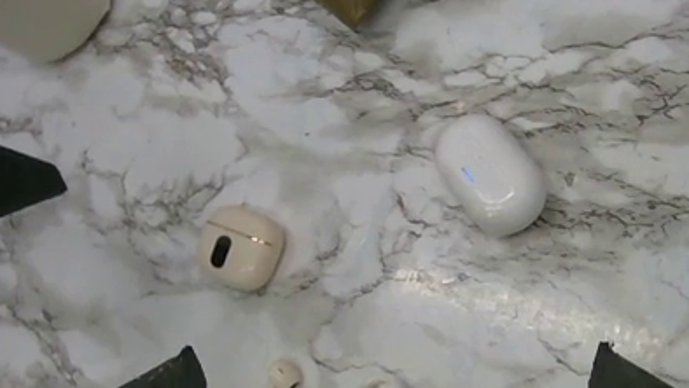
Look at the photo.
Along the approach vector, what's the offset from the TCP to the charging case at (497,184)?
Around 159mm to go.
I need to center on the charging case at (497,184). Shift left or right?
Looks like right.
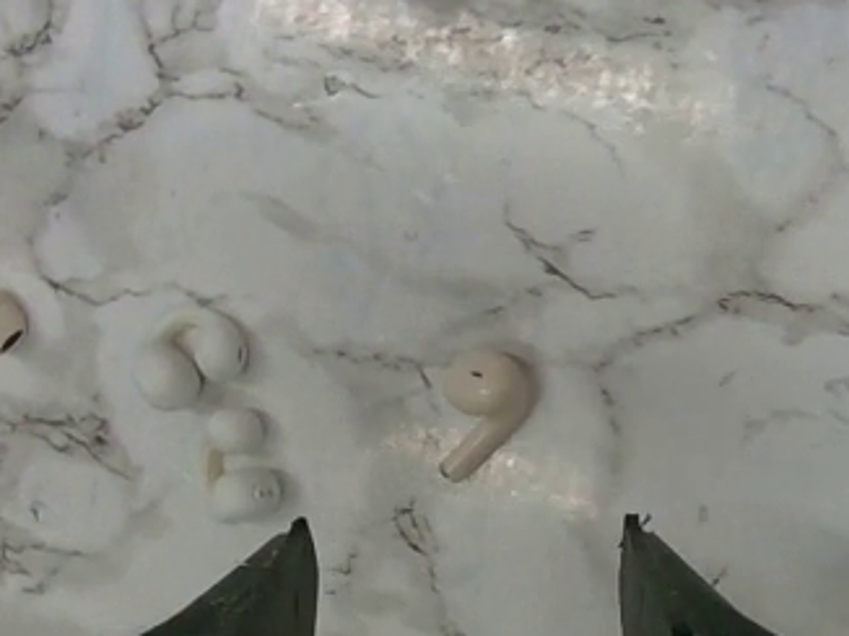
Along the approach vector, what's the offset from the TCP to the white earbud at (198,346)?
Around 87mm to go.
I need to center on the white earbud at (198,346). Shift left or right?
Looks like left.
